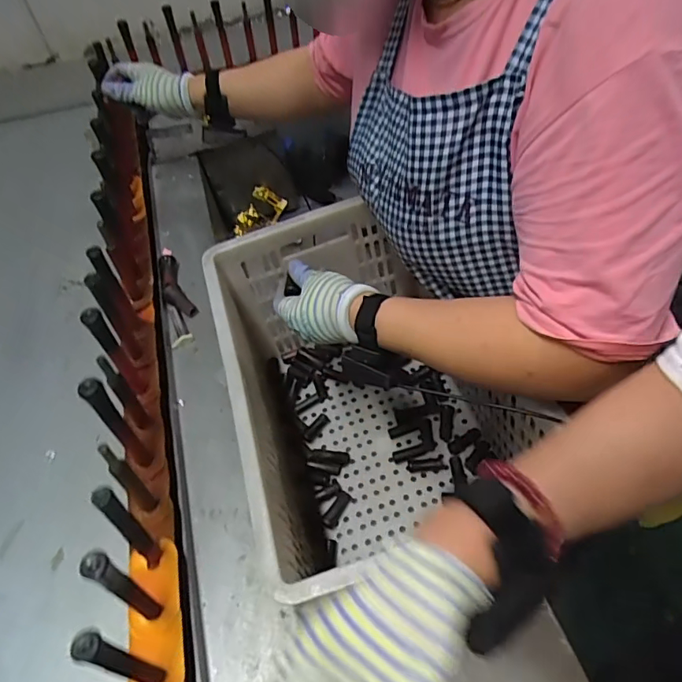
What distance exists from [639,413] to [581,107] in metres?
0.196

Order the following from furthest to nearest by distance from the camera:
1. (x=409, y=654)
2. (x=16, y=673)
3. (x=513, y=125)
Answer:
1. (x=16, y=673)
2. (x=513, y=125)
3. (x=409, y=654)

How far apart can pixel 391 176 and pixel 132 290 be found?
16.01 inches

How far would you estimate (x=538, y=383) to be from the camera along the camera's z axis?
0.419 metres

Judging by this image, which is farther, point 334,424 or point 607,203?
point 334,424

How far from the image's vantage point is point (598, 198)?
343 mm

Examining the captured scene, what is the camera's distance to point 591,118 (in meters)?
0.332

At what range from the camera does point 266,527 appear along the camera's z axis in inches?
18.06

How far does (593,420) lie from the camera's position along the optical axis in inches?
12.54

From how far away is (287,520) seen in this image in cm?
53.3

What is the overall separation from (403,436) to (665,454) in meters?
0.465

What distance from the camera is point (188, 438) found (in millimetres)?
613

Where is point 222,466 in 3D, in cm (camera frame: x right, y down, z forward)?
(-13.3, 14.1, 58.9)

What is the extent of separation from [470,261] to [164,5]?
3.096 feet

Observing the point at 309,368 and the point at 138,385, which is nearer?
the point at 138,385

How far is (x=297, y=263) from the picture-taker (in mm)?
606

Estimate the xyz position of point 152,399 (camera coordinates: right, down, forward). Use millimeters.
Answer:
(-224, 70, 622)

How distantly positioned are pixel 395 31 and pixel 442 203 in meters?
0.209

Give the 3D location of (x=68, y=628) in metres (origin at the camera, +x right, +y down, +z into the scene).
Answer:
(-0.258, 0.272, 0.494)

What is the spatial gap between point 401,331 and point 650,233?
0.694 feet

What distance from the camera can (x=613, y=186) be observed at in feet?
1.106

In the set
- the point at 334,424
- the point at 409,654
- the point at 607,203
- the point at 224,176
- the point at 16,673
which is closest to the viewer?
the point at 409,654

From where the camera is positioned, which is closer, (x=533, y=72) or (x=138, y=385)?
(x=533, y=72)
